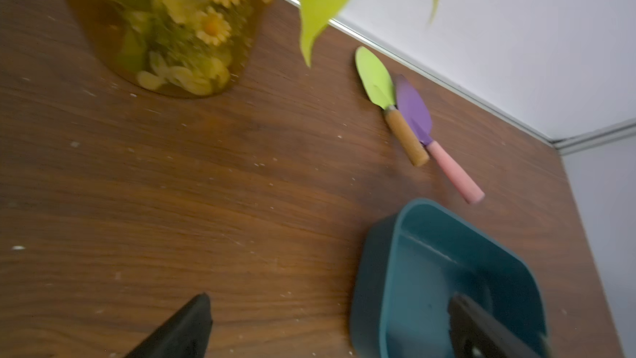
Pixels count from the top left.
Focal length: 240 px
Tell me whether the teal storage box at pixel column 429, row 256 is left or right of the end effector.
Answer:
Right.
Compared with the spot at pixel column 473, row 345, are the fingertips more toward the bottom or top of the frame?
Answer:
The fingertips are closer to the top edge than the spot at pixel column 473, row 345.
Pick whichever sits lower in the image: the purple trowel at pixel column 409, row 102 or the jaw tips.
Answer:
The jaw tips are lower in the image.
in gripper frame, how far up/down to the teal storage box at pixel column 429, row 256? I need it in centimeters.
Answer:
For the arm to point straight at the teal storage box at pixel column 429, row 256, its up/down shift in gripper coordinates is 15.4 cm down.
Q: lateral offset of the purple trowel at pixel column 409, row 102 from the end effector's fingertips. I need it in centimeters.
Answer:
For the purple trowel at pixel column 409, row 102: 13.3 cm to the right.
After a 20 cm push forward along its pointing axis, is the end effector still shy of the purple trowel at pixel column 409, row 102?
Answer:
Yes.
